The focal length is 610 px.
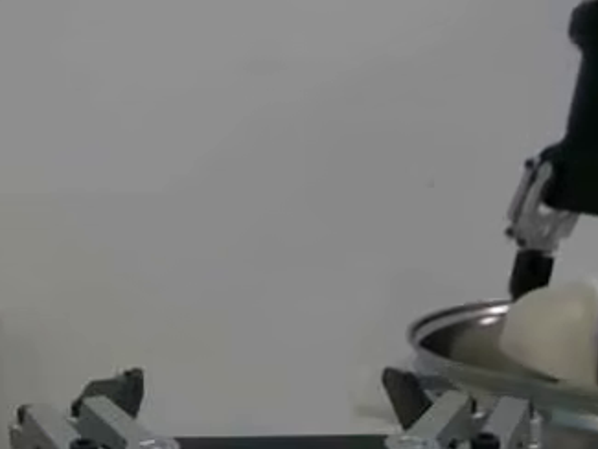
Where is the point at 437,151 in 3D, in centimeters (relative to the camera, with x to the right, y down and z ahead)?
(13.4, -7.2, 61.9)

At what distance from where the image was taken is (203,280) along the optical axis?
0.629 m

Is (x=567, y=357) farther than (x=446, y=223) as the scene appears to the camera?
No

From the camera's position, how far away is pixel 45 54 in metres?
0.624

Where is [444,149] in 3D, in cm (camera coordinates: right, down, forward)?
(14.2, -7.3, 61.9)

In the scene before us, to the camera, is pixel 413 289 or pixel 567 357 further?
pixel 413 289

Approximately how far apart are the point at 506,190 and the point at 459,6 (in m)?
0.186

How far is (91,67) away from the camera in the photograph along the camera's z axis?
624 mm

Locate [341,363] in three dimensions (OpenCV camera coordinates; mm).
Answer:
(42, 143, 629)

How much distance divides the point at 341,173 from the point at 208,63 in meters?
0.178

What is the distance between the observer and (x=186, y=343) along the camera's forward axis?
24.85 inches

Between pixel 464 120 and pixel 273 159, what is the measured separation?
0.192 m

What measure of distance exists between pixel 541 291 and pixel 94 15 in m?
0.511

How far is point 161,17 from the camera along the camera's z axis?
0.621 metres

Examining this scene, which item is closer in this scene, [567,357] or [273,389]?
[567,357]

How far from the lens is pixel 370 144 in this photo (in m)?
0.621

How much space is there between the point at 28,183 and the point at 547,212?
0.510 meters

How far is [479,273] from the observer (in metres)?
0.623

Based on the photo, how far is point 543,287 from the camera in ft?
1.262

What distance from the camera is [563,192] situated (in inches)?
14.04

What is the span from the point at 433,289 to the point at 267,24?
0.316 metres
